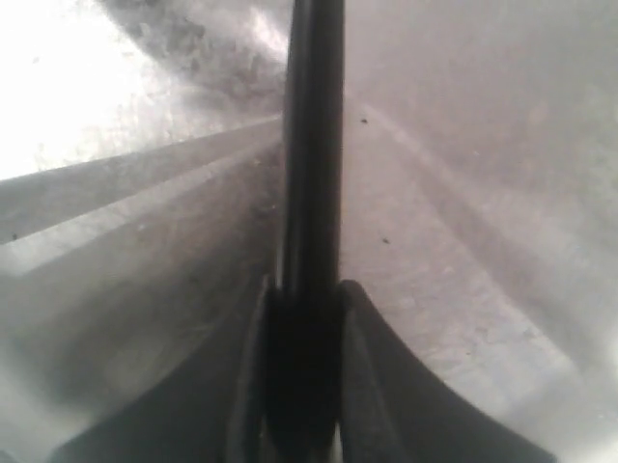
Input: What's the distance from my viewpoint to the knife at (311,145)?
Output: 4.5 in
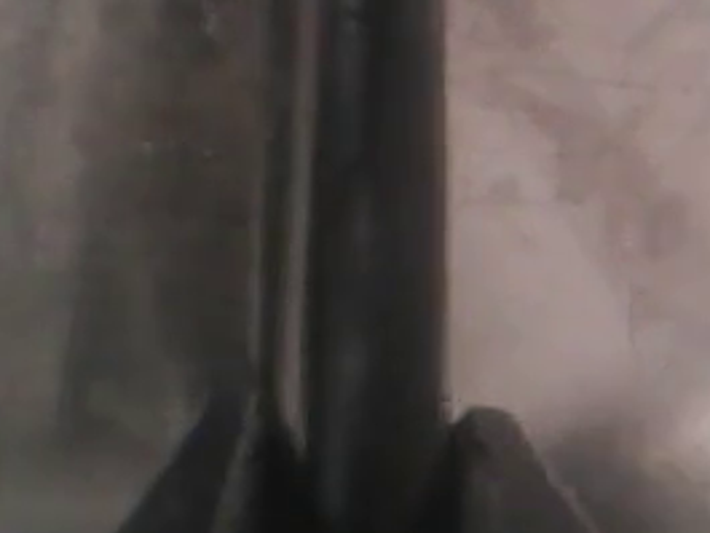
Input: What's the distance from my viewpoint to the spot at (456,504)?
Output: 4.4 in
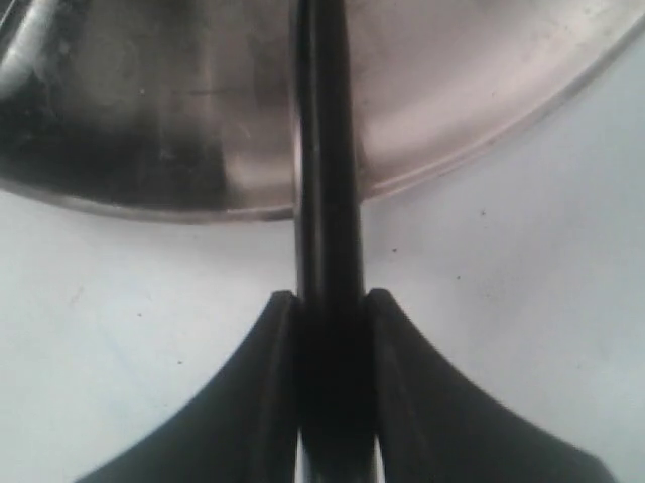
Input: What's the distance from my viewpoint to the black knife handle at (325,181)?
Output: 4.5 in
